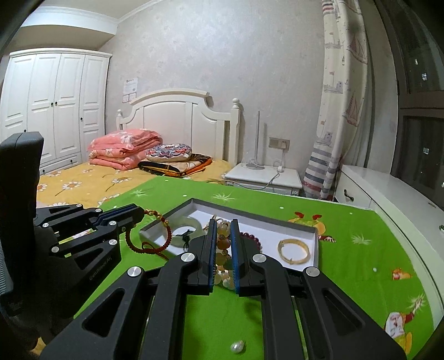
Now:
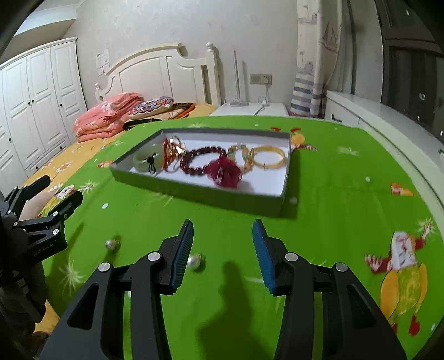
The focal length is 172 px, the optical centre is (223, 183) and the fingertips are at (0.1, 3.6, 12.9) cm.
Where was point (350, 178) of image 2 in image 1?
[361, 270]
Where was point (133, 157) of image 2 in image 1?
[162, 225]
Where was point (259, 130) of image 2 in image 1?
[287, 221]
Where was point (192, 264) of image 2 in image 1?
[236, 349]
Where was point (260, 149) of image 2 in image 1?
[287, 242]
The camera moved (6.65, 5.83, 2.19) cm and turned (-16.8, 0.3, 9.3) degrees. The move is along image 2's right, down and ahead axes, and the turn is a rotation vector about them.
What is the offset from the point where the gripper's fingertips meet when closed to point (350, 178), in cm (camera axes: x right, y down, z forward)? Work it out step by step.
In image 1: (361, 270)
Lens distortion: too large to triangulate
Depth ~ 21.3 cm
Right of the camera ~ 19.7 cm
Down from the camera ~ -0.7 cm
Offset = (right, down, depth) - fingertips = (19.7, -0.7, 21.3) - (0.1, 3.6, 12.9) = (19.6, -4.3, 8.4) cm
Between the fingers? no
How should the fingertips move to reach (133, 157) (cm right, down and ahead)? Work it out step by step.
In image 1: (162, 225)
Lens distortion: too large to triangulate
Depth ~ 29.6 cm
Right of the camera ~ -17.3 cm
Down from the camera ~ -4.8 cm
Offset = (right, down, depth) - fingertips = (-17.3, -4.8, 29.6) - (0.1, 3.6, 12.9) = (-17.4, -8.4, 16.7) cm
Between the fingers? no
